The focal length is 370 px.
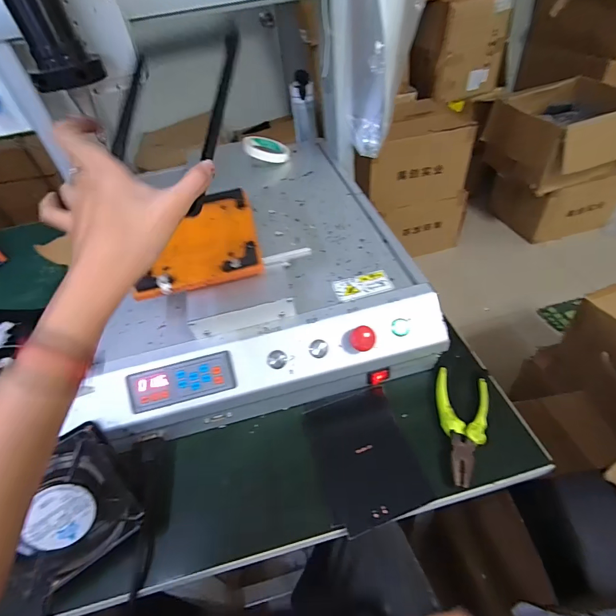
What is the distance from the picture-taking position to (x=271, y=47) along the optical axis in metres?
1.866

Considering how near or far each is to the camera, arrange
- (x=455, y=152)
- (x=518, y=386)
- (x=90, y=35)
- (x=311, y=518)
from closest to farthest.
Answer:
(x=311, y=518), (x=90, y=35), (x=518, y=386), (x=455, y=152)

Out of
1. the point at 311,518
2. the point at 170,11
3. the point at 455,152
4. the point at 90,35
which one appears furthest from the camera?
the point at 455,152

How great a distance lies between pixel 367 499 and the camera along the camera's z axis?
1.270ft

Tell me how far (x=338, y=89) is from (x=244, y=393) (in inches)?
20.88

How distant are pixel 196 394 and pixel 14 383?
0.207 m

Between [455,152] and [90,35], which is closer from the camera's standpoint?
[90,35]

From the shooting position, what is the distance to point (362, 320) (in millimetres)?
425

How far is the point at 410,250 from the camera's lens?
1838 mm

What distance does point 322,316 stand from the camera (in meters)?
0.432

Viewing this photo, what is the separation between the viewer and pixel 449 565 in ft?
2.383

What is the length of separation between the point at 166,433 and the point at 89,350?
0.261 metres

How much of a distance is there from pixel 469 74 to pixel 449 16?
245 millimetres

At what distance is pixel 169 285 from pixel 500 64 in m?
1.975

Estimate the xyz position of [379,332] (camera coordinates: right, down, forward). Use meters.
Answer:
(0.084, 0.028, 0.426)

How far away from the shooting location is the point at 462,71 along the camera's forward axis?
1613 millimetres

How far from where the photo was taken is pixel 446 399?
0.444 meters

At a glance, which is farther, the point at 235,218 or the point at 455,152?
the point at 455,152

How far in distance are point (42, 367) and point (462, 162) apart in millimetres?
1737

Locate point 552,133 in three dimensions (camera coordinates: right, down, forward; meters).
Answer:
(0.976, -0.697, 1.459)

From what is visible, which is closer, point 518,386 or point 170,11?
point 170,11

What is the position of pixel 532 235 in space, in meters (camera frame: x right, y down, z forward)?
(1.125, -0.363, 1.832)

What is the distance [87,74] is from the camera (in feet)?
1.396
